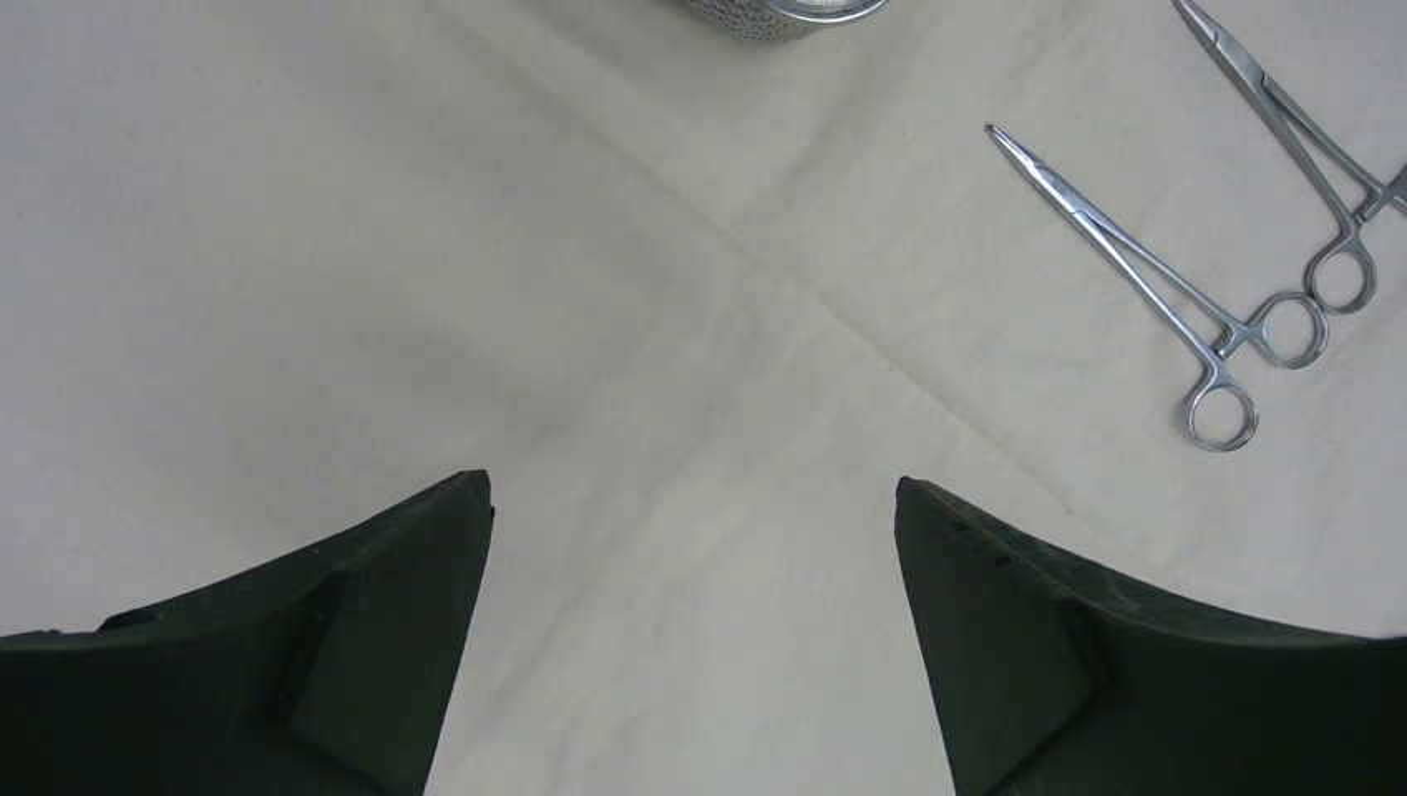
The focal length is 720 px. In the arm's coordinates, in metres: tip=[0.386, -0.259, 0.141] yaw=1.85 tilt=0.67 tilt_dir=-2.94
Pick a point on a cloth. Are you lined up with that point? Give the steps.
Cloth: pixel (603, 252)
Spot straight below the gripper: (676, 387)
Offset right in the picture: about -0.026 m
Offset up in the picture: about 0.049 m
Picture right, in the arm's axes = (cos(yaw), sin(yaw)) = (cos(1.85), sin(1.85)) = (-0.276, 0.961)
Picture up, in the arm's axes = (-sin(yaw), cos(yaw)) = (-0.961, -0.276)
Move = offset right * picture right + offset up * picture up = -0.026 * (-0.276, 0.961) + 0.049 * (-0.961, -0.276) = (-0.040, -0.039) m
New position = tip + move = (0.386, -0.259) + (-0.040, -0.039) = (0.346, -0.298) m
Length of the move = sqrt((-0.040)^2 + (-0.039)^2) = 0.056 m
Lined up (within 0.02 m)? 0.056 >= 0.02, so no
